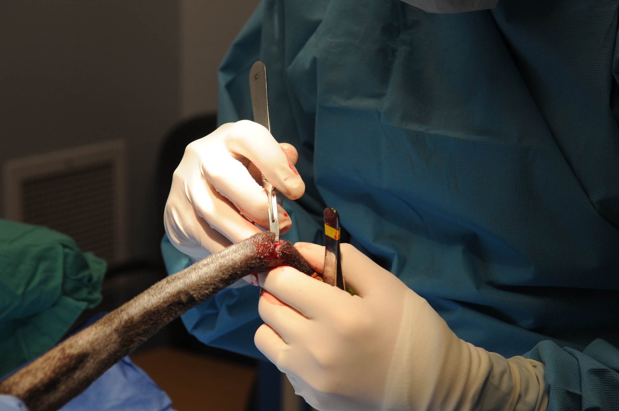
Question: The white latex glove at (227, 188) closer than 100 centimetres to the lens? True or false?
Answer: True.

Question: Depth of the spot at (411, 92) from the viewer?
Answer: 61.4 centimetres.

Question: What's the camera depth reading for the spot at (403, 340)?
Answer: 52.4 centimetres.

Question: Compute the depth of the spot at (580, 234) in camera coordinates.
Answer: 57.5 centimetres.

